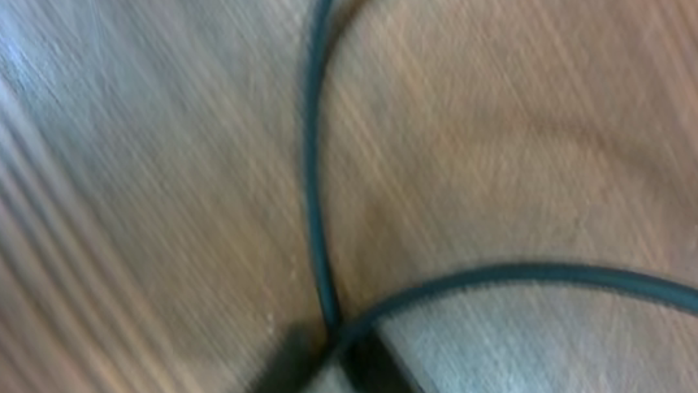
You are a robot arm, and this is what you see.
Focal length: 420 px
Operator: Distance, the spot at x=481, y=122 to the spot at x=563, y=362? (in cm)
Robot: The distance is about 6 centimeters.
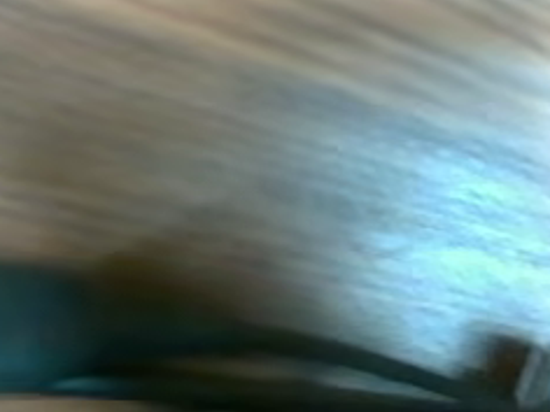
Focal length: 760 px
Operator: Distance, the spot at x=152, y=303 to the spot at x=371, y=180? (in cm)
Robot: The distance is about 3 centimeters.
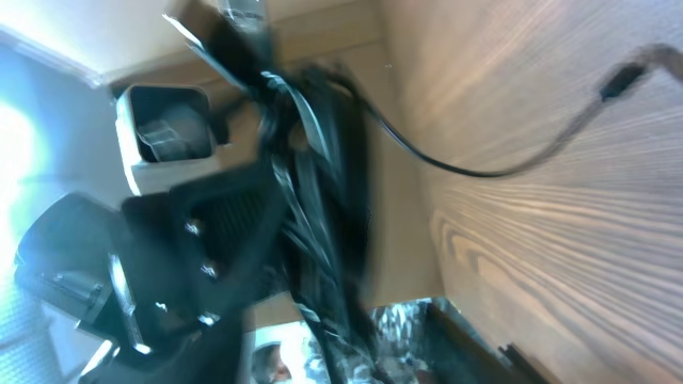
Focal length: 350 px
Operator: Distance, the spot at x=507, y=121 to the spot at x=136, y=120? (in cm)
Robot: The distance is about 32 centimeters.
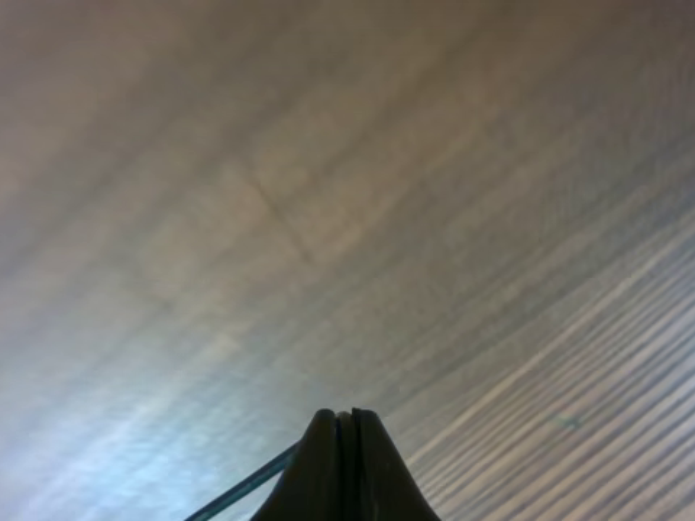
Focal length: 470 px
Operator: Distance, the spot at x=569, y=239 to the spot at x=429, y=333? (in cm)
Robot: The distance is about 10 centimeters.
